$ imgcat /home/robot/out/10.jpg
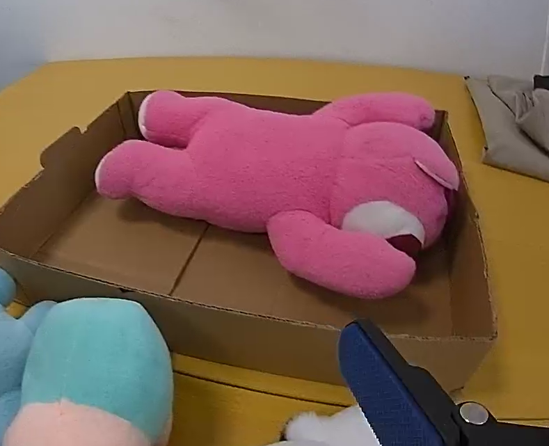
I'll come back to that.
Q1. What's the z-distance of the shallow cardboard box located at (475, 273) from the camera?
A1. about 33.8 centimetres

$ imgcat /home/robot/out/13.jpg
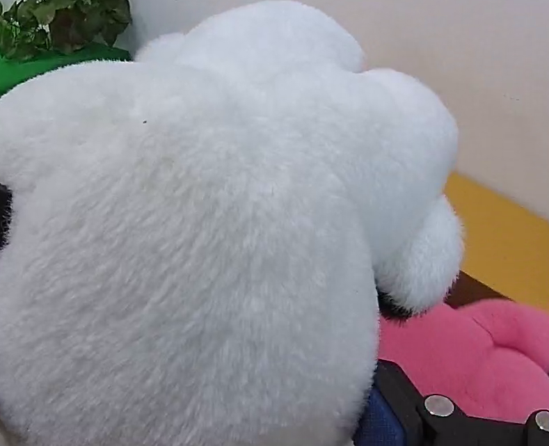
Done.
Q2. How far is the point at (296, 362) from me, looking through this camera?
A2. about 8.6 centimetres

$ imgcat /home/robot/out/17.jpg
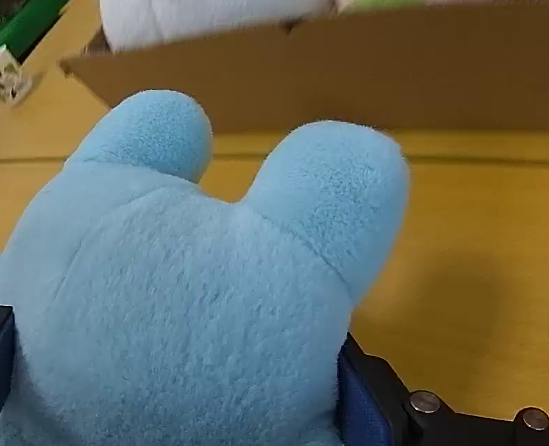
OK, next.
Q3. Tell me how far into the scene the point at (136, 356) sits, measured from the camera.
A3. about 8.5 centimetres

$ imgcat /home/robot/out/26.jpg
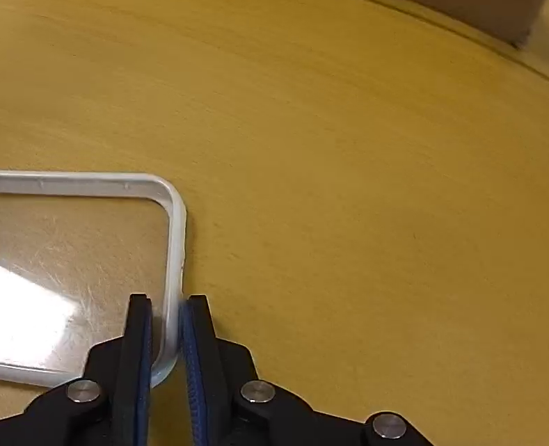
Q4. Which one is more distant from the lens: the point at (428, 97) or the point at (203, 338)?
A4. the point at (428, 97)

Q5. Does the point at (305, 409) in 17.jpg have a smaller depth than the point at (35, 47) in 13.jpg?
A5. yes

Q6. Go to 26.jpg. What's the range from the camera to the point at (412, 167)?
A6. about 18.0 centimetres

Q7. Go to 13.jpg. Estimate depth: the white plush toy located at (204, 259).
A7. about 8.1 centimetres

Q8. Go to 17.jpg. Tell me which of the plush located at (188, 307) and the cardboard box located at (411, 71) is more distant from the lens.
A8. the cardboard box

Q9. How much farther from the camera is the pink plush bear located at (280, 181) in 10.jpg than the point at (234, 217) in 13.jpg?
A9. 31.8 centimetres

